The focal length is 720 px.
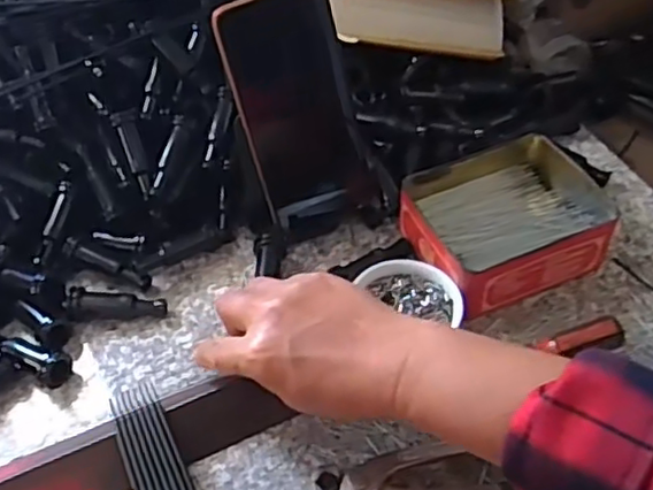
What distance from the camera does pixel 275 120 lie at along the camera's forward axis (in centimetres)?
77.3

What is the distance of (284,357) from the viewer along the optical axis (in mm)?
375

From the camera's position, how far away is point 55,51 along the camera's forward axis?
21.53 inches

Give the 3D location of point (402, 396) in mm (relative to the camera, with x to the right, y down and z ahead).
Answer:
(38, 75, 360)

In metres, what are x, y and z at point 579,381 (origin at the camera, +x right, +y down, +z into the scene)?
(0.110, 0.059, 0.320)

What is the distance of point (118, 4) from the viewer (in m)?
0.534

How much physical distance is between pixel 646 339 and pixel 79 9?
1.514 ft

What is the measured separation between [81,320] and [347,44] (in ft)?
0.932

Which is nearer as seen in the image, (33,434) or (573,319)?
(33,434)

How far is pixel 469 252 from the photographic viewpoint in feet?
1.703

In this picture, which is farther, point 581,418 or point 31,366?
point 31,366

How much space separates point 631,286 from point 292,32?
41.8cm

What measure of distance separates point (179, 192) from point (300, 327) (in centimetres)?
19.7

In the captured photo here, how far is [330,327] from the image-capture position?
0.380 meters

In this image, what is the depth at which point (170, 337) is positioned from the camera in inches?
19.52

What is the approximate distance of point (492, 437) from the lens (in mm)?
344

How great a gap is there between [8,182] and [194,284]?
0.160 meters

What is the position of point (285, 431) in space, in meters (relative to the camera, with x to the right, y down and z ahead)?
(-0.025, 0.115, 0.445)

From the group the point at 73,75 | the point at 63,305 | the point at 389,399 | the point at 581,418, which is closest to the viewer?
the point at 581,418

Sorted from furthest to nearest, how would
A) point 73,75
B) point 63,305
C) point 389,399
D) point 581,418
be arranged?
1. point 73,75
2. point 63,305
3. point 389,399
4. point 581,418

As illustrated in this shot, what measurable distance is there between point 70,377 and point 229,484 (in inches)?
5.42

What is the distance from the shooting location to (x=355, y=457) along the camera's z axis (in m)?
0.431

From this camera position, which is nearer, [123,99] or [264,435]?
[264,435]
